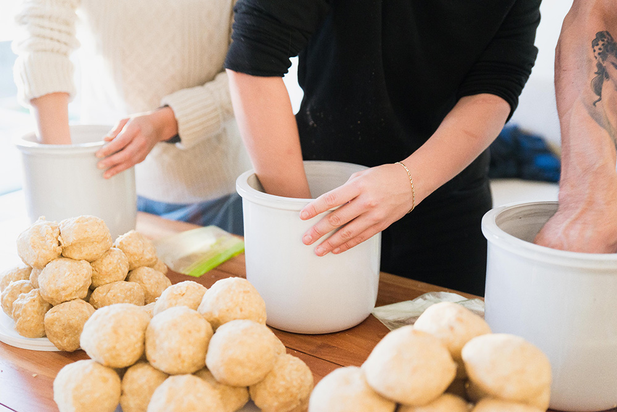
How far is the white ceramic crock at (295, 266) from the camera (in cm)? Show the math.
Endpoints: (309, 160), (309, 334)
True size ≈ 27.7 cm
Size in the image = 334 - 160 = 174 px
Focal length ≈ 520 px
Distance from the camera = focal length · true size / size in the image = 520 · 27.7 / 174 = 82.8 cm
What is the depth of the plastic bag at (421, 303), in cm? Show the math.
Endpoints: (374, 316), (483, 301)
True size ≈ 19.6 cm
Size in the image = √((483 - 374)² + (316 - 301)²) = 110 px
Distance from the camera = focal length · true size / size in the image = 520 · 19.6 / 110 = 92.7 cm
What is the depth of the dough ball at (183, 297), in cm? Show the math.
Endpoints: (153, 314), (206, 288)
True size ≈ 7.5 cm
Size in the image = √((206 - 153)² + (314 - 288)²) = 59 px
Distance from the camera = focal length · true size / size in the image = 520 · 7.5 / 59 = 66.1 cm
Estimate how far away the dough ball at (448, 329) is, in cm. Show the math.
Endpoints: (413, 325), (491, 332)
True size ≈ 7.6 cm
Size in the image = √((491 - 413)² + (332 - 325)²) = 78 px
Distance from the camera = focal length · true size / size in the image = 520 · 7.6 / 78 = 50.7 cm
